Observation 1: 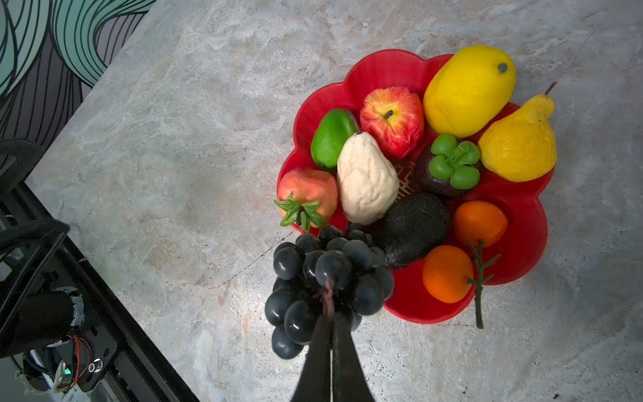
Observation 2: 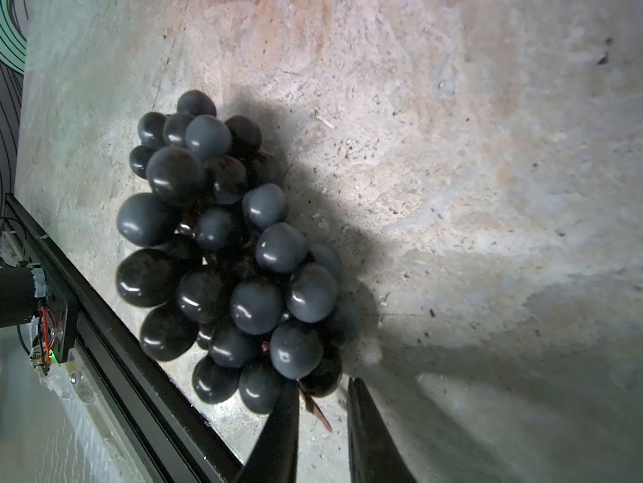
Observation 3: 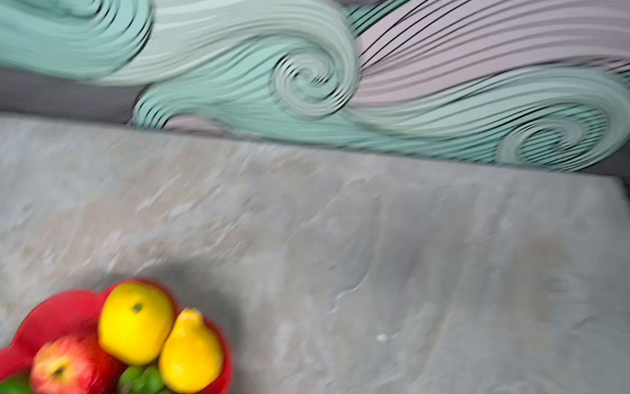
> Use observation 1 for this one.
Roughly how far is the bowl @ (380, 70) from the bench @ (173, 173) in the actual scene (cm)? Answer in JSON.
{"answer_cm": 31.7}
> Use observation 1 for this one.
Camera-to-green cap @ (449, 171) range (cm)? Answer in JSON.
{"answer_cm": 20.1}
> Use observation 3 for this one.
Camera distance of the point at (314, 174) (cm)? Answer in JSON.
{"answer_cm": 53.1}
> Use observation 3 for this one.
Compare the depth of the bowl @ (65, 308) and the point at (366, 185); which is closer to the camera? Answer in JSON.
{"answer": "bowl @ (65, 308)"}
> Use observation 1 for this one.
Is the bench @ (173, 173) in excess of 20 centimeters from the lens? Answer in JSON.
{"answer": true}
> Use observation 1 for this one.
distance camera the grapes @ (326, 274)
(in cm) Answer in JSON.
{"answer_cm": 10.3}
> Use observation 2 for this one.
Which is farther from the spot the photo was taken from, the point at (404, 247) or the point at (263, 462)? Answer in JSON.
{"answer": "point at (404, 247)"}
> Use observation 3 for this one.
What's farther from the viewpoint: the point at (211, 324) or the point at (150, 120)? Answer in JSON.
{"answer": "point at (150, 120)"}
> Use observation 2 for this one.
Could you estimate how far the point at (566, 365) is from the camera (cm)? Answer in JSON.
{"answer_cm": 7.6}
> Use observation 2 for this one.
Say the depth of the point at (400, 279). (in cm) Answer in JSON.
{"answer_cm": 10.2}
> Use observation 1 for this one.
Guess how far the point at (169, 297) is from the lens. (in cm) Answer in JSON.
{"answer_cm": 29.9}
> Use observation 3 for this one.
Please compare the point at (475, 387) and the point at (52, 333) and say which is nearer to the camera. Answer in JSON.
{"answer": "point at (52, 333)"}
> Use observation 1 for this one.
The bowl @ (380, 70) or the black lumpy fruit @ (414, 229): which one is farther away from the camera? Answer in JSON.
{"answer": "bowl"}
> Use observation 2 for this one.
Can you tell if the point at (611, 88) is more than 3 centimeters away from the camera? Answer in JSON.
{"answer": true}
